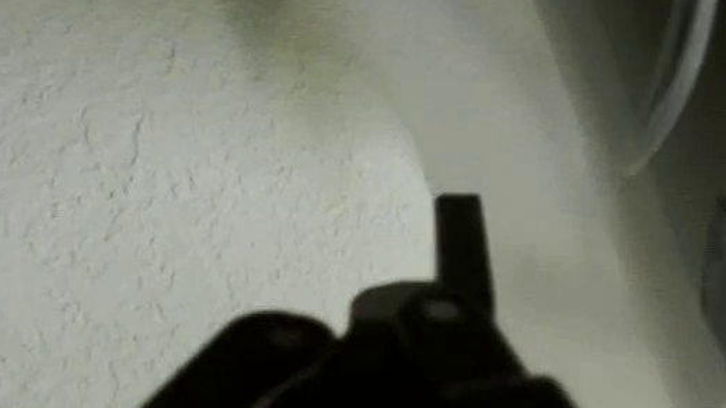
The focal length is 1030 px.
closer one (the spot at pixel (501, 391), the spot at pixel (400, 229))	spot at pixel (501, 391)
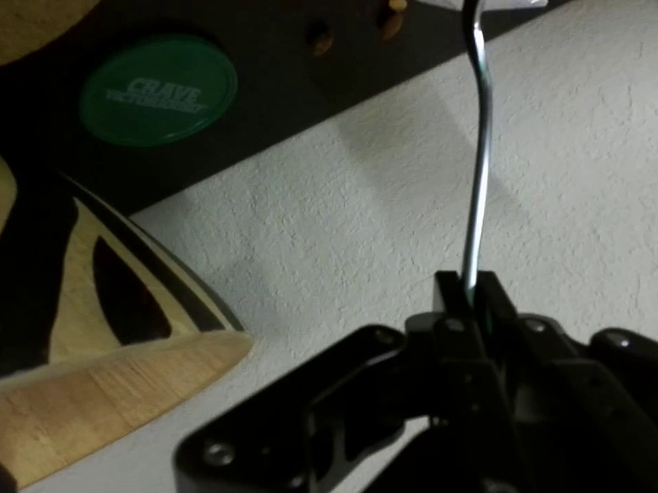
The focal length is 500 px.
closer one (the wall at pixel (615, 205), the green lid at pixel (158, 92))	green lid
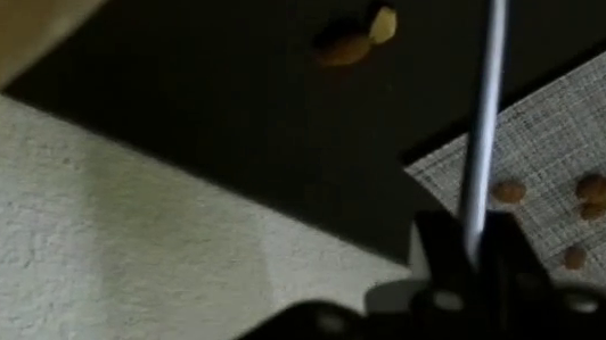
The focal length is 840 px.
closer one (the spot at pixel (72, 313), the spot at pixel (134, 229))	spot at pixel (72, 313)
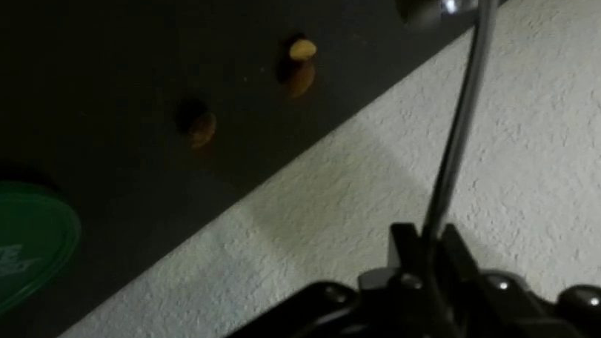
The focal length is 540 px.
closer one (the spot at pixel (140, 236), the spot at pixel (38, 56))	spot at pixel (38, 56)
